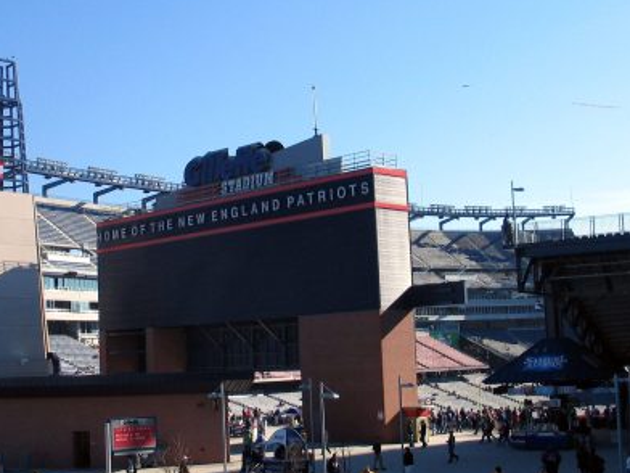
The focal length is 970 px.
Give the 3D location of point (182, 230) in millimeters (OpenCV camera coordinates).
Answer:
(-8012, -338, 58315)

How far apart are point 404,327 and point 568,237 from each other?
10647mm

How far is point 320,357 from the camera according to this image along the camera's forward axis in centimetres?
5100

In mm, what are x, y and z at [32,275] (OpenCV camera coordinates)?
(-16229, 2272, 55024)

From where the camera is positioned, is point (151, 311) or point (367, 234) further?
point (151, 311)

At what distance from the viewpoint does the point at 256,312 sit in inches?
2133

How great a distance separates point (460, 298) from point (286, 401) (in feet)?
84.5

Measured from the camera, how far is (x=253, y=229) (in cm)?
5458

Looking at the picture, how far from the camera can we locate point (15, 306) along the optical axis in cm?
5423

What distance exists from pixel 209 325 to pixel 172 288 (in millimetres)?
3262

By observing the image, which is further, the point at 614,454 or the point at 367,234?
the point at 367,234

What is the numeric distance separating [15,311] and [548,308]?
29047 millimetres

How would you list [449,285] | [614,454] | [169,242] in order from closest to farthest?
1. [614,454]
2. [449,285]
3. [169,242]

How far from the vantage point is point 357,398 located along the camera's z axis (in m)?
49.4

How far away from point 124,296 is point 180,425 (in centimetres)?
1980

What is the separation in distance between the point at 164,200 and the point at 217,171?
5132mm

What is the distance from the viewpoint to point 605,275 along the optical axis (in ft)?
144

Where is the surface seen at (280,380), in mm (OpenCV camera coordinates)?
(-2100, 8695, 58745)

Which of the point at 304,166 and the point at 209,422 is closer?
the point at 209,422

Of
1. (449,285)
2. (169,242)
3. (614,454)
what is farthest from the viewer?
(169,242)

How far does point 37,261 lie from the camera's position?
55.6m

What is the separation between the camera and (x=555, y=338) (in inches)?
1772

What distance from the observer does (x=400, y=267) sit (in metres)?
50.5
